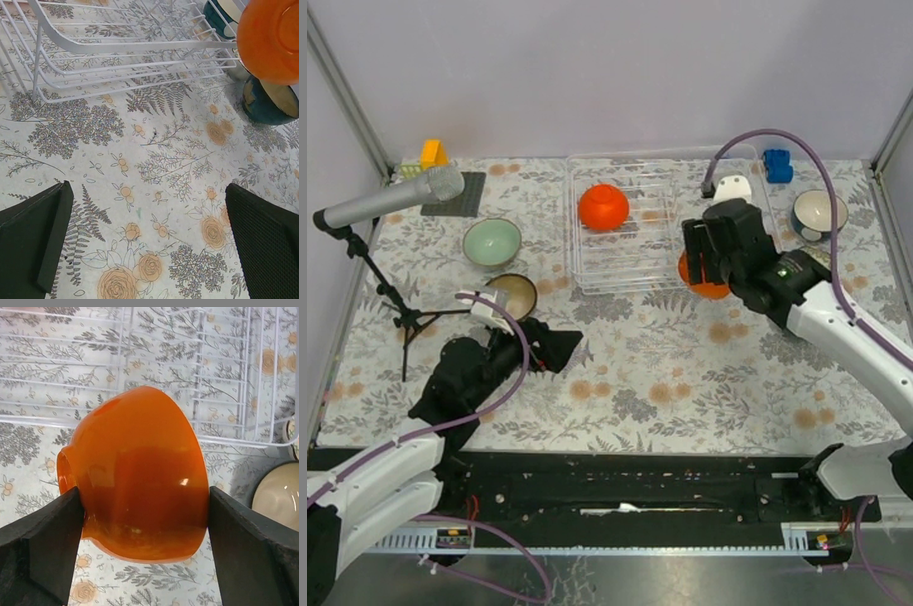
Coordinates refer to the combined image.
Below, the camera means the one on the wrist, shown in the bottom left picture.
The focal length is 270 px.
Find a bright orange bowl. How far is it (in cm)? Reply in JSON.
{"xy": [141, 466], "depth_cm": 12.6}
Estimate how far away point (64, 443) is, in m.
0.357
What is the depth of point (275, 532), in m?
0.084
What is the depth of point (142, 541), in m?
0.130
